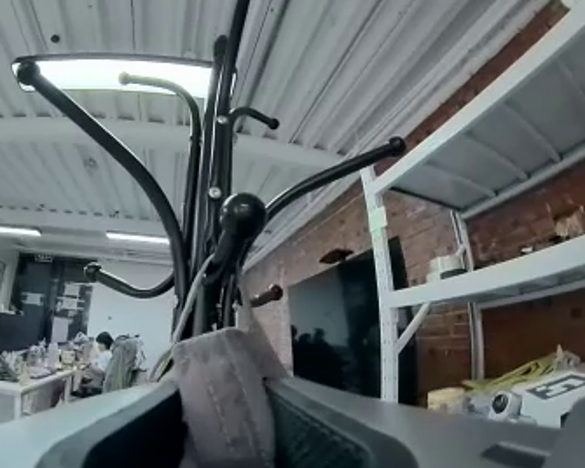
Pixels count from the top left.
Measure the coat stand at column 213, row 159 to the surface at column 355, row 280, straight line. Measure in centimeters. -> around 134.3 centimeters
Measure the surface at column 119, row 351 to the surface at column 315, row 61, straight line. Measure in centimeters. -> around 258.3 centimeters
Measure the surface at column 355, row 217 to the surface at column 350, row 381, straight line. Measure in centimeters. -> around 127.9 centimeters
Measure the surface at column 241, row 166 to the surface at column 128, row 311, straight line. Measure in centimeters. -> around 304.1 centimeters
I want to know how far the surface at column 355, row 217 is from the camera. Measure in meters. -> around 2.222 meters
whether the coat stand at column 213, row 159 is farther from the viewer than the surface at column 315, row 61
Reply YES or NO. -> NO
